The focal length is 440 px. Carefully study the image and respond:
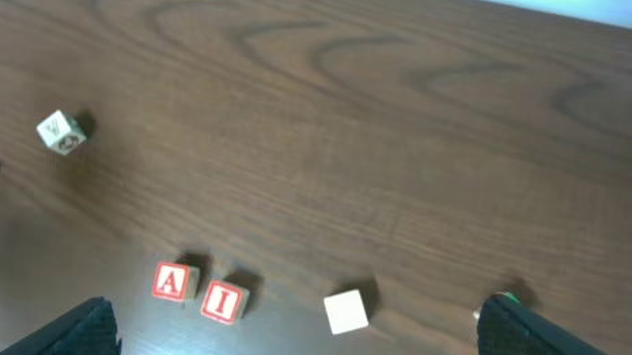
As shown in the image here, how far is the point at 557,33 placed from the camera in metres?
0.446

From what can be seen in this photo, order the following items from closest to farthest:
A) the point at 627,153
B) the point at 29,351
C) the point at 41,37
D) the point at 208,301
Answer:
the point at 29,351 < the point at 208,301 < the point at 627,153 < the point at 41,37

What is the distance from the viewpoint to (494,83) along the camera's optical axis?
44.0 cm

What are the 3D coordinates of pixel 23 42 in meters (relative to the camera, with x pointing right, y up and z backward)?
(-0.352, 0.162, -0.504)

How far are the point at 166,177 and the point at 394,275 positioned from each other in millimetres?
245

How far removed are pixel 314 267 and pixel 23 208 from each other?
0.317 m

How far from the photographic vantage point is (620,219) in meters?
0.400

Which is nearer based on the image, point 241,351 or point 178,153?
point 241,351

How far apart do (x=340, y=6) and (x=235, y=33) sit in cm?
11.8

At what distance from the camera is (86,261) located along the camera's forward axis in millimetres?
433

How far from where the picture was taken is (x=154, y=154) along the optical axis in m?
0.454

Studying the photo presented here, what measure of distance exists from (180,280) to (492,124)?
32.6 cm

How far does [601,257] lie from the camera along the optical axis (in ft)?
1.292

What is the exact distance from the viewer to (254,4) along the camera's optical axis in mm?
487

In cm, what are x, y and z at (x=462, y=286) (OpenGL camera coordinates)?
(12.9, -9.6, -39.8)

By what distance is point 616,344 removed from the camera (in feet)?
1.236

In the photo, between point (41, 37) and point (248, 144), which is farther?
point (41, 37)

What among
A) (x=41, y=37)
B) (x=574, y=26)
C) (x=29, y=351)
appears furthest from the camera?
(x=41, y=37)

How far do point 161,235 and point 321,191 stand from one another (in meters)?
0.166

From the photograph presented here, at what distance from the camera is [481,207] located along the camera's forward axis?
1.353 feet

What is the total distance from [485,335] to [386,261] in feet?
1.053

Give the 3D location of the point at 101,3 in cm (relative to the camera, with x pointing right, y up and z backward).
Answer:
(-25.7, 20.8, -50.7)

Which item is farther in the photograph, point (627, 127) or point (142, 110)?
point (142, 110)
